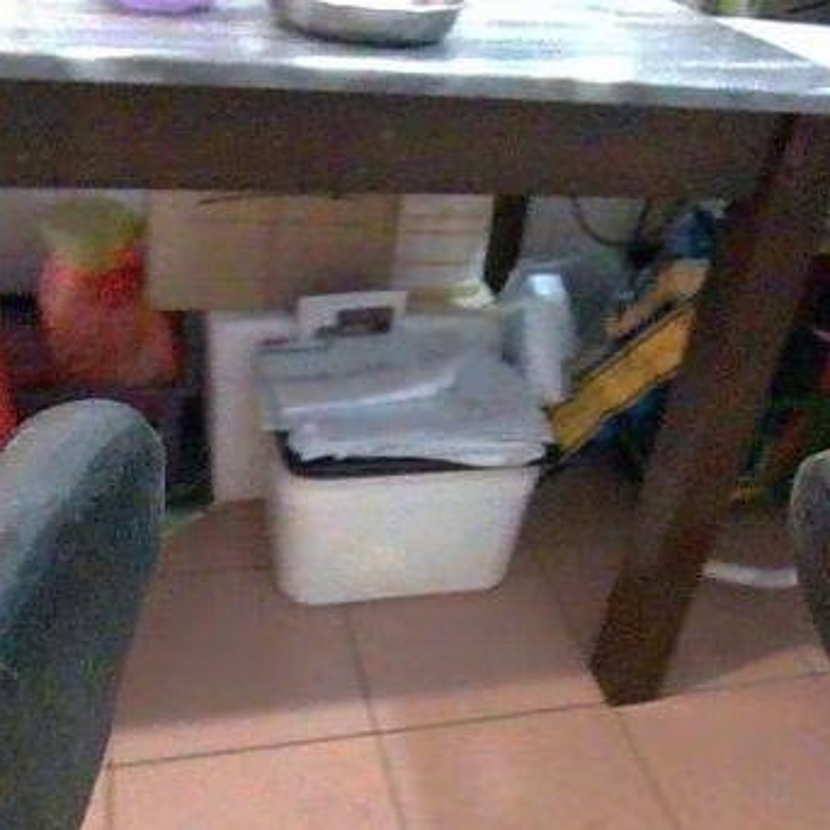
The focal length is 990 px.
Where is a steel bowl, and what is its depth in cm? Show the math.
Location: (360, 8)
Opposite edges: (271, 3), (457, 15)
Span in the image = √((457 − 271)² + (15 − 3)²) = 186 px
Actual span ≈ 12.9 cm
Distance from the camera = focal length × actual span / span in the image = 990 × 12.9 / 186 = 68.7 cm
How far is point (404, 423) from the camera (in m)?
1.14
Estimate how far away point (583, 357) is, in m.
1.30
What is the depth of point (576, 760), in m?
1.07
